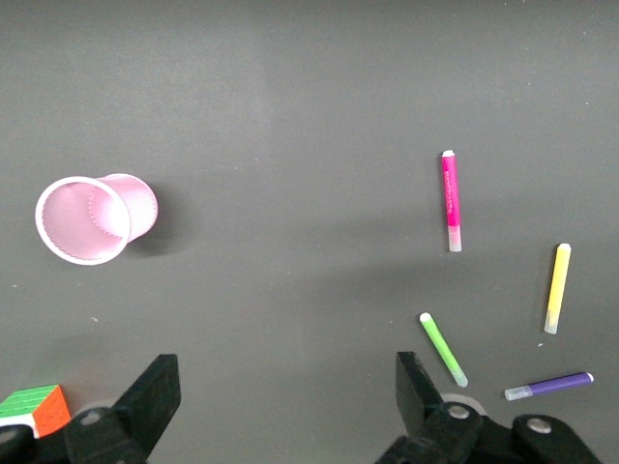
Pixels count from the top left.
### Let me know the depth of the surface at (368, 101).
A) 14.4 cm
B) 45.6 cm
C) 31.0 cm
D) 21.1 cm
B) 45.6 cm

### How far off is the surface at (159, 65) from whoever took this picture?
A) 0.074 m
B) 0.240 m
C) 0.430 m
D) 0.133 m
C) 0.430 m

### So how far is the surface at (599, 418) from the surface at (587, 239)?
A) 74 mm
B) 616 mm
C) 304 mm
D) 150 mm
C) 304 mm

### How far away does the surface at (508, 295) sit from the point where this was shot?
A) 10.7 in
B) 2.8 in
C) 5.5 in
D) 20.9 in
D) 20.9 in

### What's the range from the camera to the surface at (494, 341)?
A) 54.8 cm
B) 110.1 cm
A) 54.8 cm

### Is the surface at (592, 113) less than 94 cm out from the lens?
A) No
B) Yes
B) Yes

